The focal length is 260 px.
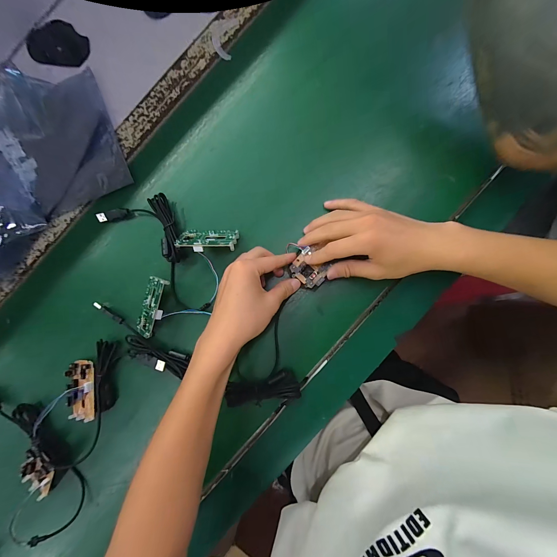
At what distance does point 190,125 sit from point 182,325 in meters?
0.30

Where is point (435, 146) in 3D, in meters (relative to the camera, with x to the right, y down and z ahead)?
(0.223, -0.188, 0.369)

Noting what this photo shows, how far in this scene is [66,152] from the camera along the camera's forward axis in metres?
0.41

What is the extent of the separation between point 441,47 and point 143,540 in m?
0.62

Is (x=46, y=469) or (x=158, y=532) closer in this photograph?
(x=158, y=532)

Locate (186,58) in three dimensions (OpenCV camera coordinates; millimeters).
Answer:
(-142, -341, 403)

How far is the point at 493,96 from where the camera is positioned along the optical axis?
0.893 ft

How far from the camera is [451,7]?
303mm

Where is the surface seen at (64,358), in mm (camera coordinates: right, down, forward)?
(-347, 130, 422)

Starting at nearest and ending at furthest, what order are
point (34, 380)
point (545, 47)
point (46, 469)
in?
point (545, 47), point (46, 469), point (34, 380)

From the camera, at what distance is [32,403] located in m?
0.39

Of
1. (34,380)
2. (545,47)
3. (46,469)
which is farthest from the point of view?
(34,380)

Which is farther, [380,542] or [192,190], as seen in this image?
[192,190]

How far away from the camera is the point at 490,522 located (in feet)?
0.62

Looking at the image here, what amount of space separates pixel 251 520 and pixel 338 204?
0.90 m

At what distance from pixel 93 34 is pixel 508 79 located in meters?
0.60

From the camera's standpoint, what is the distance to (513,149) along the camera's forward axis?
0.29 metres

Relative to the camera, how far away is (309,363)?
353mm

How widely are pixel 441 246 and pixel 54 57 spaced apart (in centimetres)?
65.9

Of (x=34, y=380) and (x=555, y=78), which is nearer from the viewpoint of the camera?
(x=555, y=78)

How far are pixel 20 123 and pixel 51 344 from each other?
361 mm

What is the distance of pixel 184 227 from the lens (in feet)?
1.25

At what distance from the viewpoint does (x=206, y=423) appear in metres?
0.27
